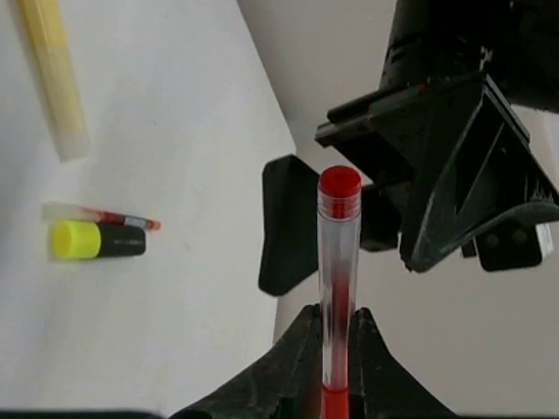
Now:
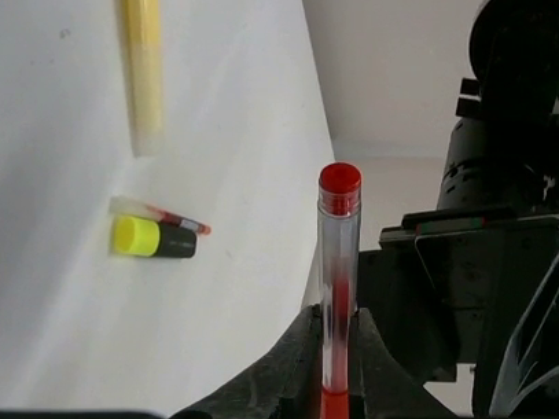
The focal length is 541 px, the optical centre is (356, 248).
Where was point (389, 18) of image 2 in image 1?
out of view
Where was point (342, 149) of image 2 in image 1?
[300, 129]
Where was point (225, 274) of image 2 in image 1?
[185, 267]
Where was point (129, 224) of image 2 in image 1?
[65, 228]
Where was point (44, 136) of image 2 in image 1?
out of view
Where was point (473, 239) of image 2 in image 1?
moved
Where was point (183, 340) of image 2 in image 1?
[147, 336]
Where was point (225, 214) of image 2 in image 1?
[175, 208]
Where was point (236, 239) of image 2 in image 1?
[192, 231]
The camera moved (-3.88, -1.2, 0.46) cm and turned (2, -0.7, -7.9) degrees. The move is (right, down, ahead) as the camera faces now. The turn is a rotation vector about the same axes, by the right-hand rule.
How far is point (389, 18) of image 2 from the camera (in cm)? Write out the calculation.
Same point in image 1: out of view, so can't triangulate
Depth by eye ≈ 77.8 cm
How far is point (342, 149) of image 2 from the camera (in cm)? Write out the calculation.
Same point in image 1: (300, 129)
Lens distortion: small
Without the rotation = (300, 129) rotated by (-2, 0.7, 7.9) degrees = (322, 143)
Parallax in x = 322 - 342 = -20 px
Pixels from centre = 322 - 356 = -34 px
Depth = (focal length * move right - pixels from centre * move ahead) / parallax = (541 * (-3.88) - (-34) * 0.46) / (-20) = (-2099.08 - (-15.64)) / (-20) = -2083.44 / (-20) = 104.2 cm
